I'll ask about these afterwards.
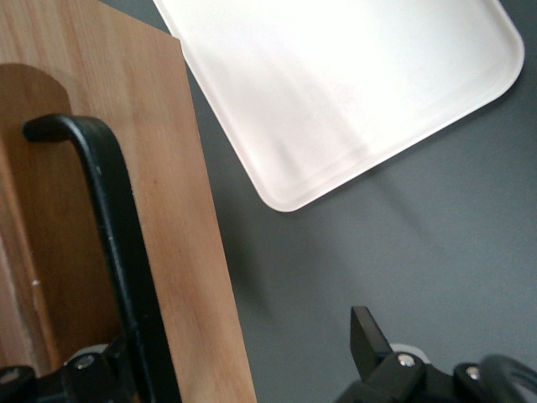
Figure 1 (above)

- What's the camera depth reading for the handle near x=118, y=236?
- Roughly 0.112 meters
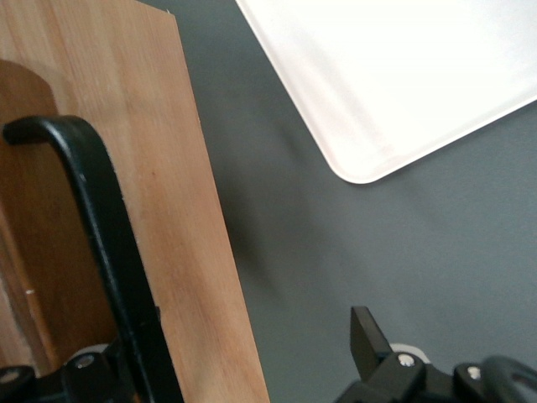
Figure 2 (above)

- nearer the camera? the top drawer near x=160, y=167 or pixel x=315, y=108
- The top drawer near x=160, y=167
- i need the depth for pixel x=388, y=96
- Roughly 0.297 meters
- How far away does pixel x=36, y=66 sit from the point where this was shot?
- Roughly 0.124 meters
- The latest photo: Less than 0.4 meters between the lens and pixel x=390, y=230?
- Yes
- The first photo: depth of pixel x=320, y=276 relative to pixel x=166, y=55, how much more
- Roughly 0.169 meters
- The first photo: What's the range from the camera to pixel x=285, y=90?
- Roughly 0.343 meters
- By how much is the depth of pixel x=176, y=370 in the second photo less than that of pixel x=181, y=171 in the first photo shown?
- 0.031 meters
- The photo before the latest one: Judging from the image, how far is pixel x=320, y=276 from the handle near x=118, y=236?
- Roughly 0.286 meters
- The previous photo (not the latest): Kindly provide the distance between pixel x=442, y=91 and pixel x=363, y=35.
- Roughly 0.090 meters
